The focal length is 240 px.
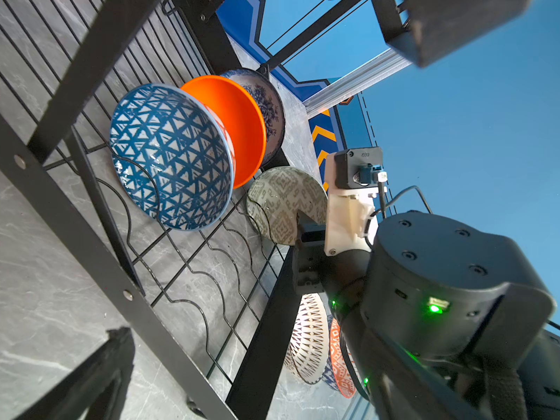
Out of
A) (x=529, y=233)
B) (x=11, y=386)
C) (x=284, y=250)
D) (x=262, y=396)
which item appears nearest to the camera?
(x=11, y=386)

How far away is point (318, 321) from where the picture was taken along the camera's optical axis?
381 mm

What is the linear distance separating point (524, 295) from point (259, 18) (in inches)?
22.22

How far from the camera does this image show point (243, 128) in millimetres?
245

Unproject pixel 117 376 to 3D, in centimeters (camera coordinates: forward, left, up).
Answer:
(7.4, 5.5, -5.3)

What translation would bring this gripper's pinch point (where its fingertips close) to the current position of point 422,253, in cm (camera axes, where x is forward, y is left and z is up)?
(4.0, -8.6, 2.8)

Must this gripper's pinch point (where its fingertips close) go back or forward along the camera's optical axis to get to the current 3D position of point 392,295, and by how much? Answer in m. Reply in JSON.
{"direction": "forward", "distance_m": 0.041}

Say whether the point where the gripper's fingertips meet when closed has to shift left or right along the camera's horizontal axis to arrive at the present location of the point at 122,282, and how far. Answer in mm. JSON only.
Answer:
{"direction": "left", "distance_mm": 90}

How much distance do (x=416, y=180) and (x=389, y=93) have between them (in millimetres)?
239

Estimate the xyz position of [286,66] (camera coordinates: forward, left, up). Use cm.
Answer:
(62.4, -1.3, 35.6)

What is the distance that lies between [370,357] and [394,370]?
1.5 cm

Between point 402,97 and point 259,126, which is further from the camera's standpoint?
point 402,97

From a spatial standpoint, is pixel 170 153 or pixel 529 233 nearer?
pixel 170 153

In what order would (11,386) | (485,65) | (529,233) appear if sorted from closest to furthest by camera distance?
1. (11,386)
2. (529,233)
3. (485,65)

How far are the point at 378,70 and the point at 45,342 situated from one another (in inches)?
32.18

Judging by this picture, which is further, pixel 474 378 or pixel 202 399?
pixel 202 399

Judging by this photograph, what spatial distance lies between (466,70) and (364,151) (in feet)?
1.94

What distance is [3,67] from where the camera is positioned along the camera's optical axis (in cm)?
15.1

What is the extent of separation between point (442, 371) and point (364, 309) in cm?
4.7

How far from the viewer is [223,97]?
0.781 ft

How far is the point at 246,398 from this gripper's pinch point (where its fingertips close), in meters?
0.16

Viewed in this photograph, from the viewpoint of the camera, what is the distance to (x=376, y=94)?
0.70m

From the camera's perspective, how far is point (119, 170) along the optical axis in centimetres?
20.0

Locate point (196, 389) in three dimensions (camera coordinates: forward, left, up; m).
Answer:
(0.183, 0.067, -0.134)

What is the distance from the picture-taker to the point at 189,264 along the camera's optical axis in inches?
10.02

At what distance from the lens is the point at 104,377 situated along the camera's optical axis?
6.6 cm

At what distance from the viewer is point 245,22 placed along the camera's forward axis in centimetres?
47.9
